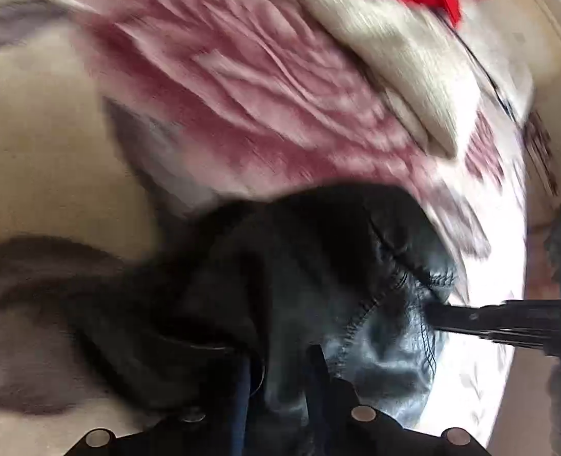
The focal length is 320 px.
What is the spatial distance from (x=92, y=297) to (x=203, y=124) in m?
0.17

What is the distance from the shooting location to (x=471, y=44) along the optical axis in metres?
0.78

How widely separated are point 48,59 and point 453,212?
548mm

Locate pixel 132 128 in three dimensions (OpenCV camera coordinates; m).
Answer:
(-0.115, -0.082, 0.228)

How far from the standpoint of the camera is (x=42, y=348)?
0.520 feet

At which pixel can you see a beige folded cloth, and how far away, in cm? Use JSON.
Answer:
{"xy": [395, 57], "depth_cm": 38.5}

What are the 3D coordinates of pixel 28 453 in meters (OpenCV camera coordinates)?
(-0.175, 0.148, 0.127)

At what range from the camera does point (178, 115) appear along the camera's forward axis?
0.824ft

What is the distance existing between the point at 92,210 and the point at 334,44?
374 mm

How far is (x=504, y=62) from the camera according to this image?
2.869ft

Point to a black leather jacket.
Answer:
(324, 292)

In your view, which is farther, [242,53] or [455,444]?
[242,53]

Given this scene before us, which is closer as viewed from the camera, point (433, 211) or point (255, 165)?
point (255, 165)

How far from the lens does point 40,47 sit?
0.638 feet

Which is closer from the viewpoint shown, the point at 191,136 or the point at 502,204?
the point at 191,136

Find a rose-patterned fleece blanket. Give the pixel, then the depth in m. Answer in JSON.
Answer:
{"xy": [16, 139], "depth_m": 0.176}

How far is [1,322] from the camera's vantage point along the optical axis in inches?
5.77

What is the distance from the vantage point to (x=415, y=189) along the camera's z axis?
0.40m

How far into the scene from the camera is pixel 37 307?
0.16 meters

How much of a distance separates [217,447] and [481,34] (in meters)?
1.27
